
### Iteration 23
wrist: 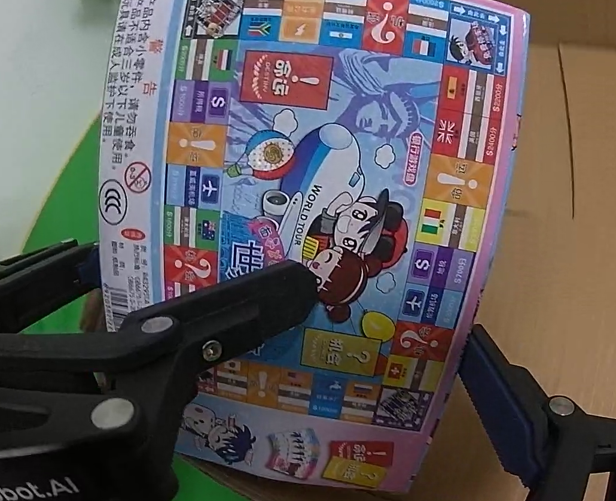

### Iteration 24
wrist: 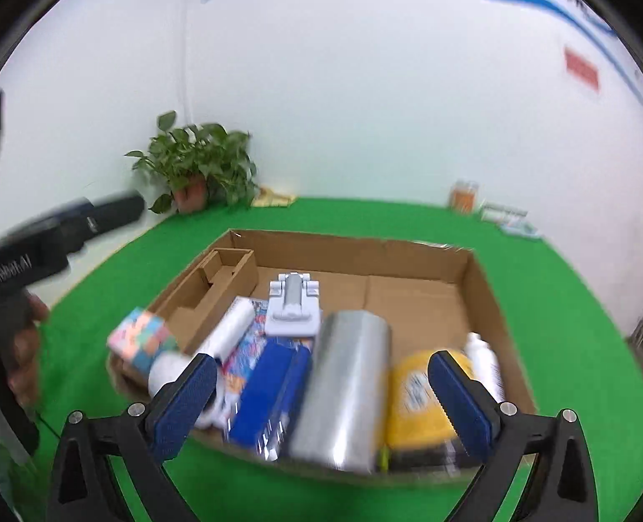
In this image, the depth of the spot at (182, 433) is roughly 0.06 m.
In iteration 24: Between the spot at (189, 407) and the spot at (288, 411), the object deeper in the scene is the spot at (288, 411).
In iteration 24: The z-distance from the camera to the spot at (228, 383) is 0.24 m.
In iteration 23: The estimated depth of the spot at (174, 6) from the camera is 0.09 m.
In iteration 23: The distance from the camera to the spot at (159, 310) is 0.08 m.
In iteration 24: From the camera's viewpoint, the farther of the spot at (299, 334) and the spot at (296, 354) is the spot at (299, 334).
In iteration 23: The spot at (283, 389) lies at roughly 0.12 m from the camera.
